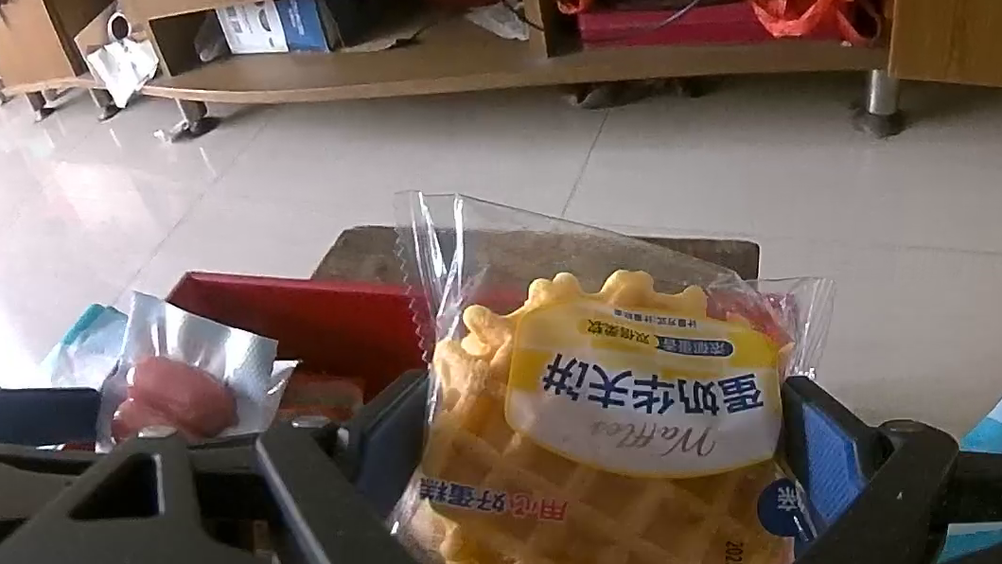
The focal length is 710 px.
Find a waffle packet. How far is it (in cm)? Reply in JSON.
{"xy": [605, 413], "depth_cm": 11.7}
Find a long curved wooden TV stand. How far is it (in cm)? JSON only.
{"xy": [977, 7], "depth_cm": 61.8}
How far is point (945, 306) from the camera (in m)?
0.630
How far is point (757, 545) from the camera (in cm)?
11.5
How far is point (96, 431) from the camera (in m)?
0.184
